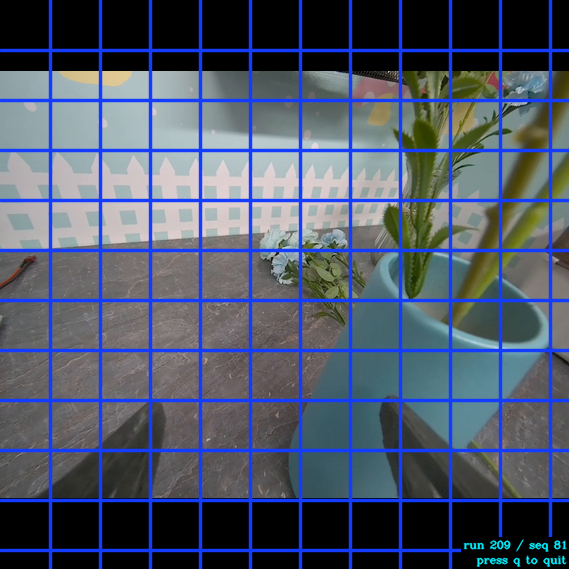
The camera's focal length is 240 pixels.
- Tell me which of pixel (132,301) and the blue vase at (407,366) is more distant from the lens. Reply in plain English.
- Comparing pixel (132,301) with the blue vase at (407,366), the object at greater depth is pixel (132,301).
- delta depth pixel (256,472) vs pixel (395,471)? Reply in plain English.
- The difference in camera distance, pixel (256,472) minus pixel (395,471), is 14.2 centimeters.
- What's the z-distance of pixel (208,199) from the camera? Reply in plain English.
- In this image, the depth of pixel (208,199) is roughly 56.4 centimeters.
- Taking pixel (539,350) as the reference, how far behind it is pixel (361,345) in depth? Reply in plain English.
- Behind pixel (539,350), at a greater camera distance, sits pixel (361,345), by 3.2 centimeters.
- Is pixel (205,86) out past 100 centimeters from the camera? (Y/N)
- N
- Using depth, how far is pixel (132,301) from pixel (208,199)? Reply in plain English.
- The Euclidean distance from pixel (132,301) to pixel (208,199) measures 29.9 centimeters.
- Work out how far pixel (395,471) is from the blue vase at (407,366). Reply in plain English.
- In the real scene, pixel (395,471) and the blue vase at (407,366) are separated by 3.6 centimeters, point to point.
